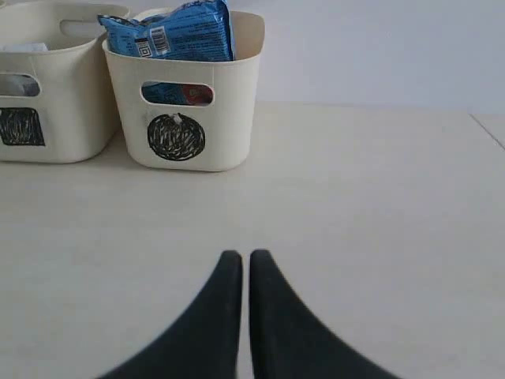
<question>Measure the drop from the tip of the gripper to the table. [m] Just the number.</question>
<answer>0.177</answer>
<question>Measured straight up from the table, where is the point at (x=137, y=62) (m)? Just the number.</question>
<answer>0.138</answer>
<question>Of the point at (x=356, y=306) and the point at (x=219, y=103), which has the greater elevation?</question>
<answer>point at (x=219, y=103)</answer>
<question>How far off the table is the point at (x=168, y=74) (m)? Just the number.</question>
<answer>0.128</answer>
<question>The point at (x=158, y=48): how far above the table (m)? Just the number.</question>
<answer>0.139</answer>
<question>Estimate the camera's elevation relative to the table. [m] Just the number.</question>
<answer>0.270</answer>
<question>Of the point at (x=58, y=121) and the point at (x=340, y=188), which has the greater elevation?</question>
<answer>point at (x=58, y=121)</answer>
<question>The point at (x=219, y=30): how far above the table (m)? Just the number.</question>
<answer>0.160</answer>
